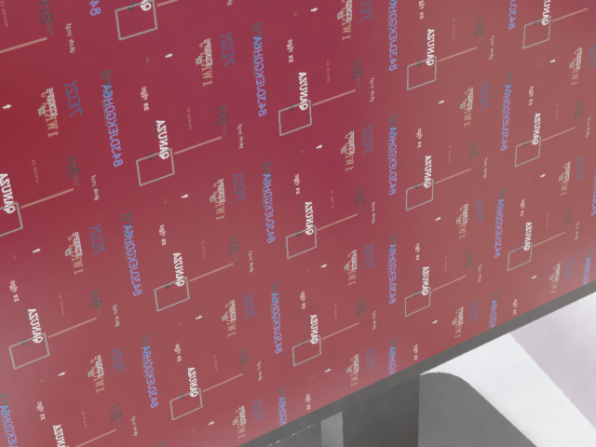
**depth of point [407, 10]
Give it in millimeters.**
595 millimetres.

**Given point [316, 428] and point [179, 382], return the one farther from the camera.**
Point [316, 428].

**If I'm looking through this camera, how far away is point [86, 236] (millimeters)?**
560 millimetres.

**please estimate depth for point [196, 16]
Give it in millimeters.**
534 millimetres.

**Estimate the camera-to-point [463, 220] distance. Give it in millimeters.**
691 millimetres.

